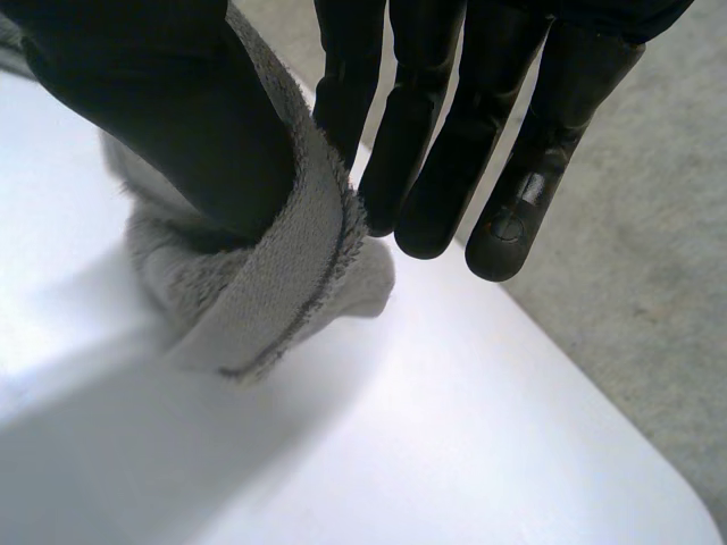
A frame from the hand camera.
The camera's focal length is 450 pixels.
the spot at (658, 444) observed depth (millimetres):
578
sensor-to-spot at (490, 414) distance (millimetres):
362
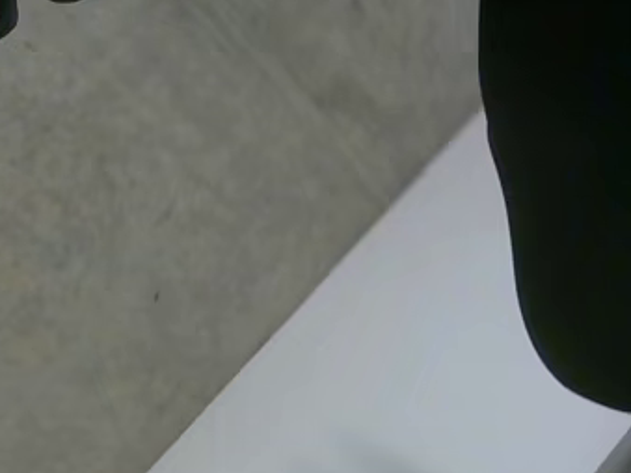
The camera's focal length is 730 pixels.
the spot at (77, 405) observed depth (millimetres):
590
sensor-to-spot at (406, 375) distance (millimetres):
453
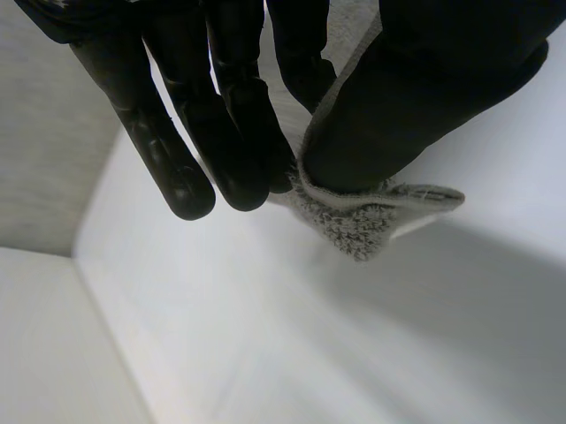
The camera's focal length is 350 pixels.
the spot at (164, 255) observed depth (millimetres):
465
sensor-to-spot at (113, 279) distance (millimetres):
551
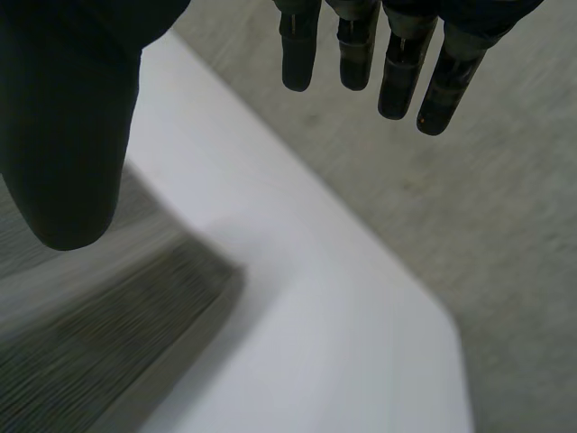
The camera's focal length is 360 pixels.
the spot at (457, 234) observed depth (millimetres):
603
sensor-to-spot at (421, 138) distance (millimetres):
581
